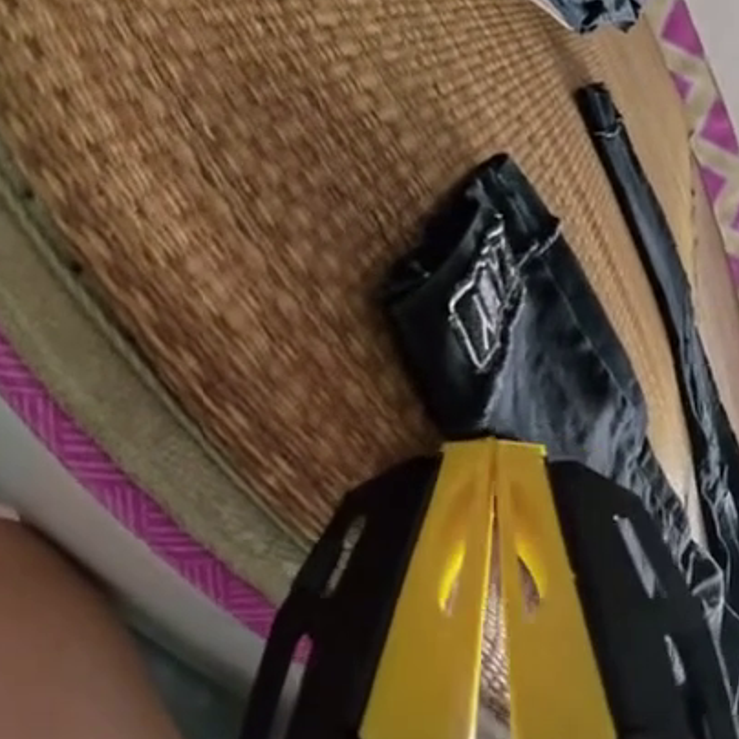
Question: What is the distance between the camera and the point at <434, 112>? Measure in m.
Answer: about 0.268 metres

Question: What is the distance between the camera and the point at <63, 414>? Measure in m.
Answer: about 0.129 metres

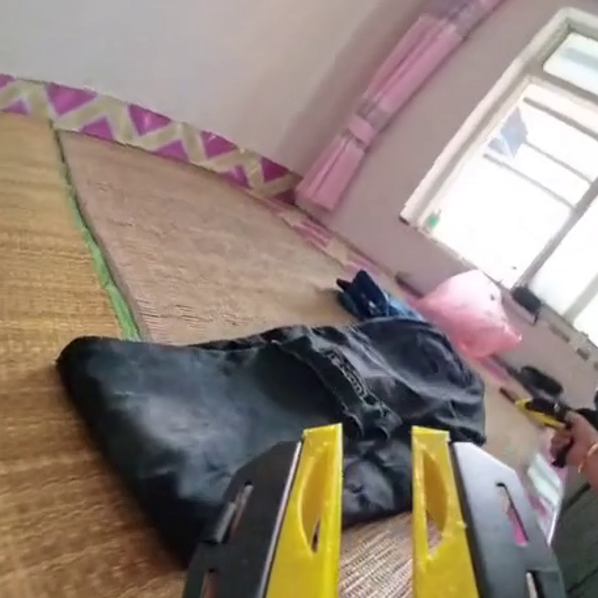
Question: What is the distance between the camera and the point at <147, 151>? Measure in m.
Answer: about 1.983 metres

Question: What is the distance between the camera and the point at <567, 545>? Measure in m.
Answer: about 1.156 metres

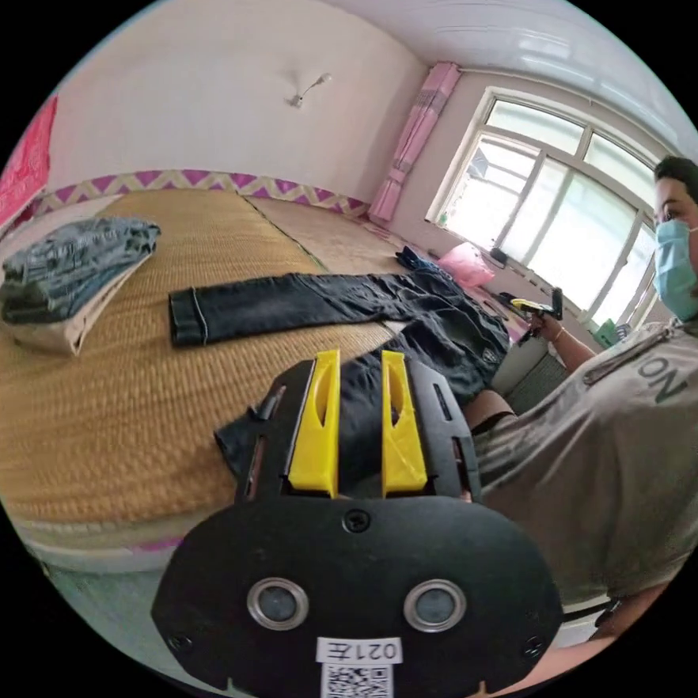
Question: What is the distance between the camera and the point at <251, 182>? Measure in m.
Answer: about 1.686 metres

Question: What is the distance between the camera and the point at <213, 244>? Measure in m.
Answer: about 0.626 metres

